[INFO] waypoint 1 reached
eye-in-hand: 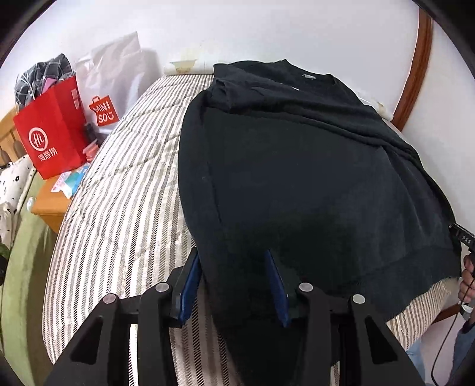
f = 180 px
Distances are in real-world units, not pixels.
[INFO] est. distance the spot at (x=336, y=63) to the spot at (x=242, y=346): 26.0in
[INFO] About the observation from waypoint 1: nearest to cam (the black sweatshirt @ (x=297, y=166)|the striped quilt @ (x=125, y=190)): the striped quilt
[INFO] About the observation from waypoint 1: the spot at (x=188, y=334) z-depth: 3.3in
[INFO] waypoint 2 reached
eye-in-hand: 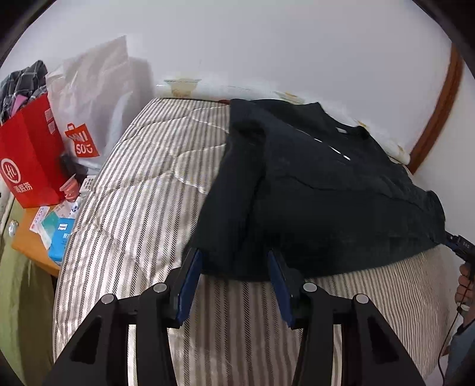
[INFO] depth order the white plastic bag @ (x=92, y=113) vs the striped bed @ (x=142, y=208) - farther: the white plastic bag
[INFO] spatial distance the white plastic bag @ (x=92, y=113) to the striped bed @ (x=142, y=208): 10.3in
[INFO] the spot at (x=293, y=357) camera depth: 3.7in
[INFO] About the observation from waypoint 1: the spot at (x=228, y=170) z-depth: 6.2in
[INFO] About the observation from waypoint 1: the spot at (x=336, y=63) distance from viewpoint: 14.3in
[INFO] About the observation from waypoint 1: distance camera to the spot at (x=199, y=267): 4.0in
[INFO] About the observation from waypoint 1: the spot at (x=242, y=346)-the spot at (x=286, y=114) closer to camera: the spot at (x=242, y=346)
